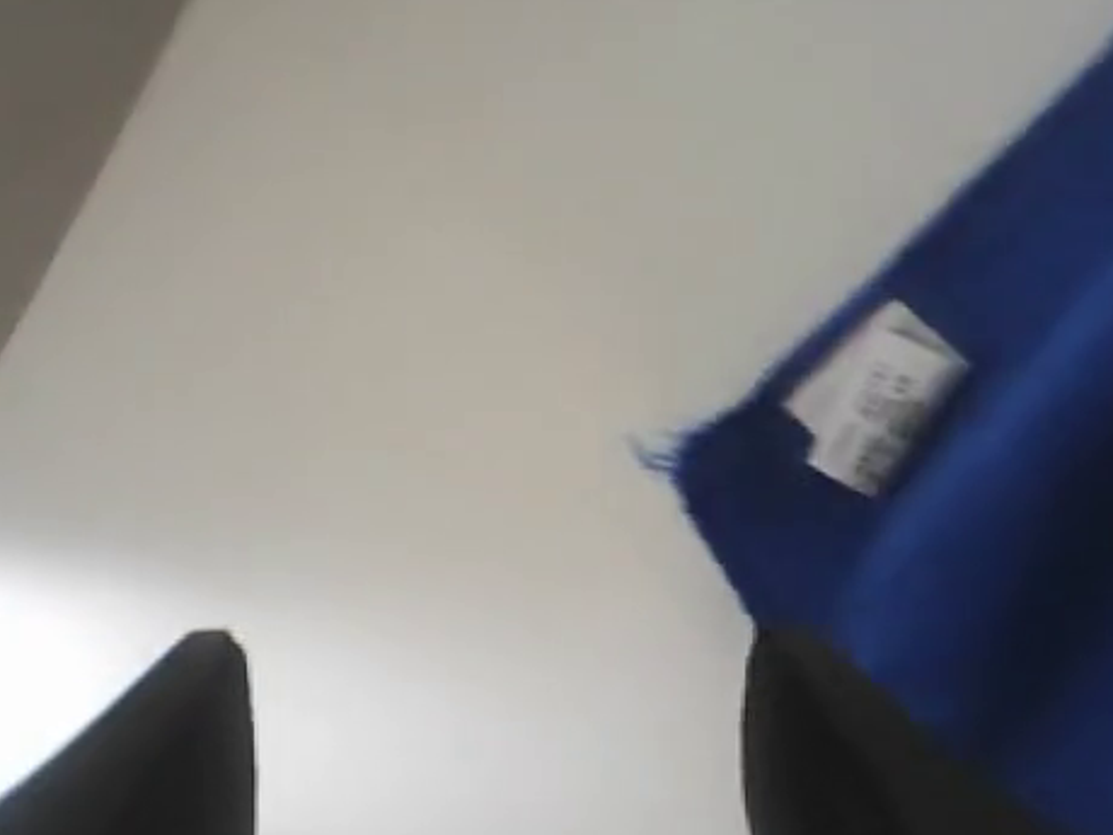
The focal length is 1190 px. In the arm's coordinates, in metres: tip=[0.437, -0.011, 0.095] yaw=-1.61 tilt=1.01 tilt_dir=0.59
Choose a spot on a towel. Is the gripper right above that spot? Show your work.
Towel: pixel (1065, 526)
Where the gripper would land: (890, 775)
Offset right in the picture ≈ 0.032 m
Offset up in the picture ≈ 0.031 m
Picture right, in the arm's axes = (cos(yaw), sin(yaw)) = (cos(-1.61), sin(-1.61)) = (-0.039, -0.999)
Picture up, in the arm's axes = (-sin(yaw), cos(yaw)) = (0.999, -0.039)
Move = offset right × picture right + offset up × picture up = 0.032 × (-0.039, -0.999) + 0.031 × (0.999, -0.039) = (0.030, -0.033) m
Goal = tip + move = (0.437, -0.011) + (0.030, -0.033) = (0.467, -0.044) m
Distance to move = √(0.030² + (-0.033)²) = 0.045 m
Lined up (within 0.02 m)? 0.045 ≥ 0.02, so no
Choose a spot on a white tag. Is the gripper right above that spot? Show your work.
White tag: pixel (877, 429)
Where the gripper would land: (890, 775)
Offset right in the picture ≈ 0.006 m
Offset up in the picture ≈ 0.053 m
Picture right, in the arm's axes = (cos(yaw), sin(yaw)) = (cos(-1.61), sin(-1.61)) = (-0.039, -0.999)
Picture up, in the arm's axes = (-sin(yaw), cos(yaw)) = (0.999, -0.039)
Move = offset right × picture right + offset up × picture up = 0.006 × (-0.039, -0.999) + 0.053 × (0.999, -0.039) = (0.053, -0.008) m
Goal = tip + move = (0.437, -0.011) + (0.053, -0.008) = (0.490, -0.019) m
Distance to move = √(0.053² + (-0.008)²) = 0.054 m
Lined up (within 0.02 m)? 0.054 ≥ 0.02, so no
